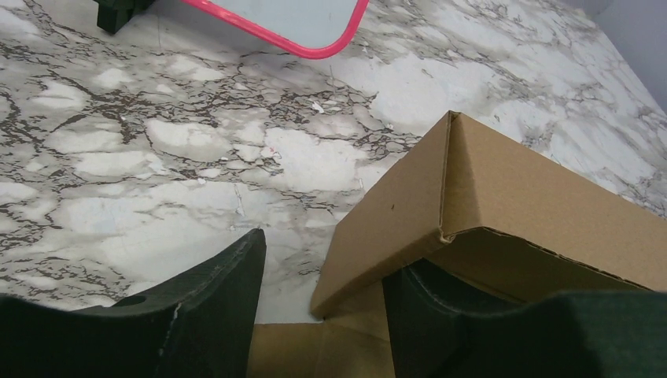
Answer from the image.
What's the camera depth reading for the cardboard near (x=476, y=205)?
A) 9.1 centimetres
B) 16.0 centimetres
A) 9.1 centimetres

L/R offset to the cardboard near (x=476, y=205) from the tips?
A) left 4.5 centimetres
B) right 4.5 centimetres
B) right 4.5 centimetres

